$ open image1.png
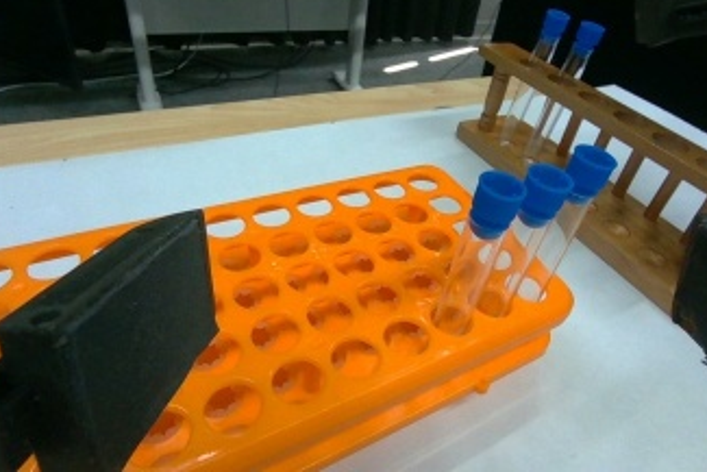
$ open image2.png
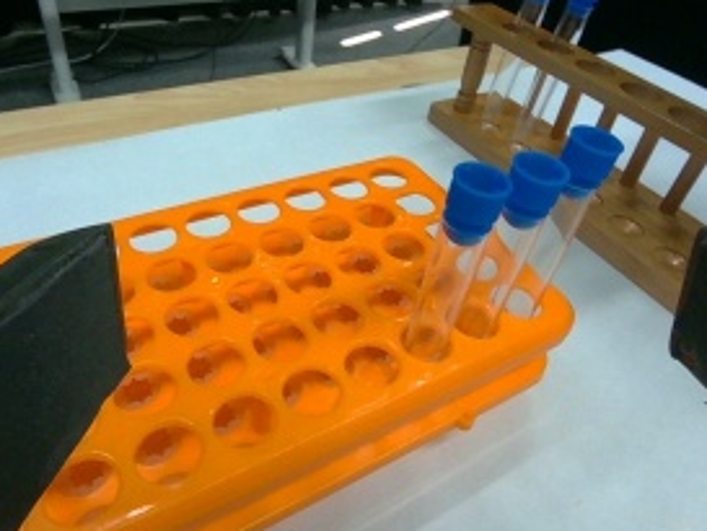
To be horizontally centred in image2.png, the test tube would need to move left.
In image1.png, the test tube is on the right.
